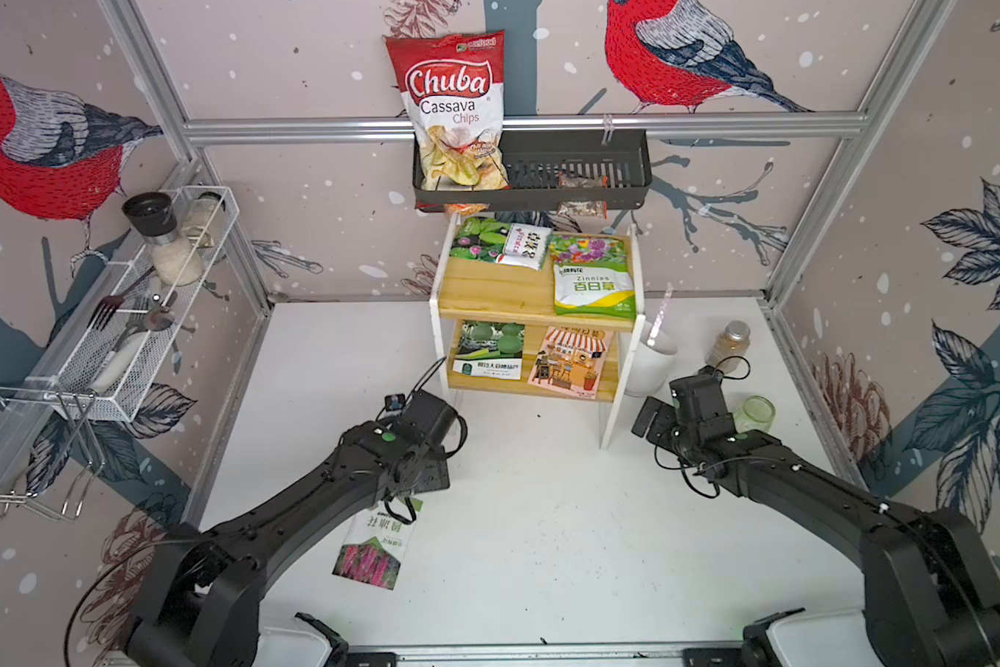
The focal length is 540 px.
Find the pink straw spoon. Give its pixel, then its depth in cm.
(655, 329), 103.5 cm
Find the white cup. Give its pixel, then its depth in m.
(665, 344), 1.028 m
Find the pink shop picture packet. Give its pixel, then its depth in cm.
(573, 361), 91.0 cm
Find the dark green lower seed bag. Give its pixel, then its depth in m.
(494, 351), 0.929 m
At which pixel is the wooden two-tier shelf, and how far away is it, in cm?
(528, 312), 75.5 cm
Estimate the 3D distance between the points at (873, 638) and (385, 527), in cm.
66.2
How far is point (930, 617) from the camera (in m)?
0.427
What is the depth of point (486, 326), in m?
0.964
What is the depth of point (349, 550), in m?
0.869
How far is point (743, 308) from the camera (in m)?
1.224
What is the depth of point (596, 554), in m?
0.869
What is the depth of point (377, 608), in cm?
82.4
